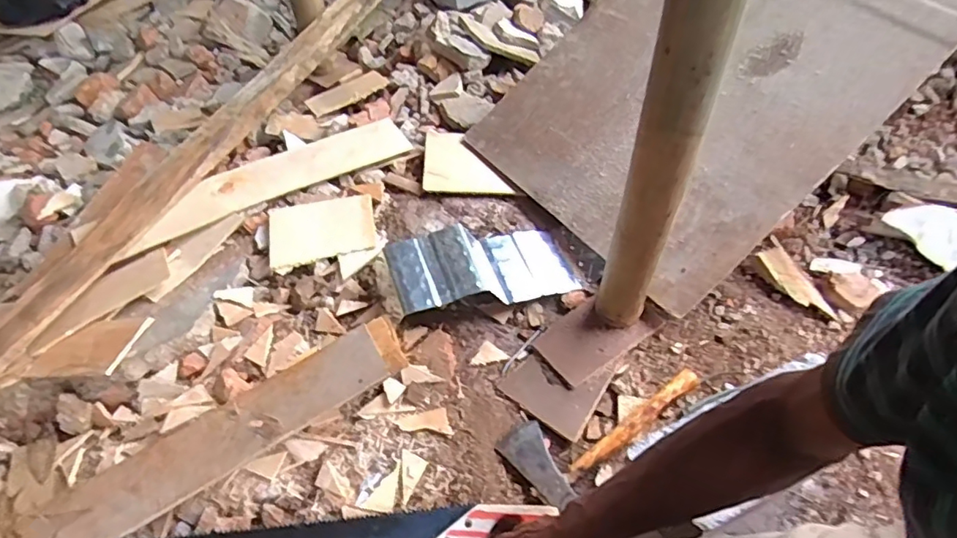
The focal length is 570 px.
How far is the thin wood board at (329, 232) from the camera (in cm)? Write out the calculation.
Opposite edges: (268, 242), (375, 224)
Real span ≈ 18.1 cm
Span in pixels = sqrt((375 - 268)^2 + (242 - 224)^2) = 109 px
Distance from the camera = focal length * real span / span in pixels = 570 * 18.1 / 109 = 94.7 cm
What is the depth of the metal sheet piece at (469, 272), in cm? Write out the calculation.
Opposite edges: (391, 272), (563, 256)
Real span ≈ 27.2 cm
Span in pixels = sqrt((563 - 391)^2 + (272 - 256)^2) = 173 px
Distance from the camera = focal length * real span / span in pixels = 570 * 27.2 / 173 = 89.6 cm
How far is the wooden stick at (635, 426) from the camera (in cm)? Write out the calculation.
Opposite edges: (573, 472), (693, 371)
Real span ≈ 21.4 cm
Span in pixels = sqrt((693 - 573)^2 + (472 - 371)^2) = 157 px
Distance from the camera = focal length * real span / span in pixels = 570 * 21.4 / 157 = 77.7 cm
